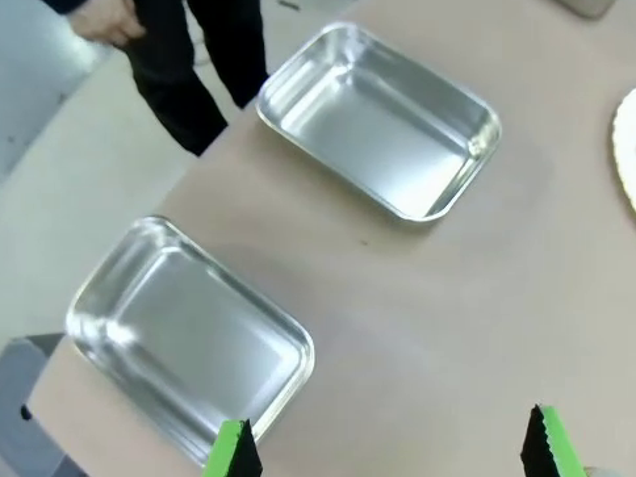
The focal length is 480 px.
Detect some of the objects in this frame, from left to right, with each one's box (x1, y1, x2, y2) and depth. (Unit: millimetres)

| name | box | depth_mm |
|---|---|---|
| silver metal tray | [66, 217, 314, 464] | 387 |
| silver metal tray | [258, 24, 501, 222] | 419 |

